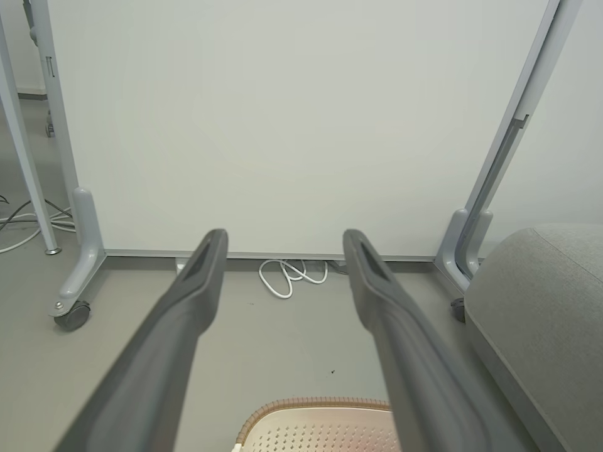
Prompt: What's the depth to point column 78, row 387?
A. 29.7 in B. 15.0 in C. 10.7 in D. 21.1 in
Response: D

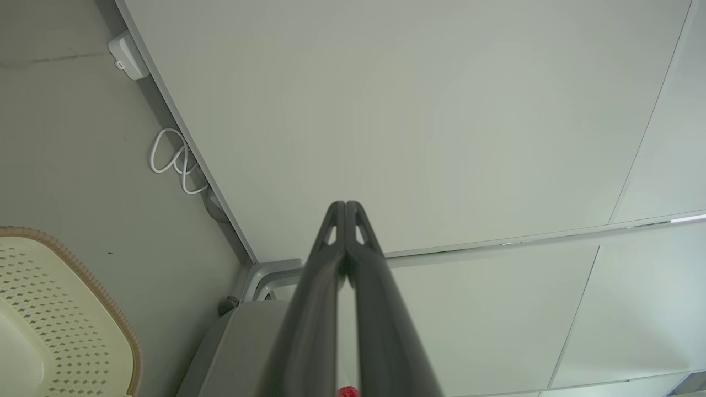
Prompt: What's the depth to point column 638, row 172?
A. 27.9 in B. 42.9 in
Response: A

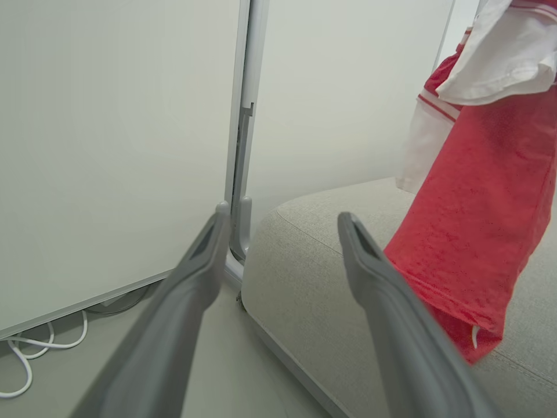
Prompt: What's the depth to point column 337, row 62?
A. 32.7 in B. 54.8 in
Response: A

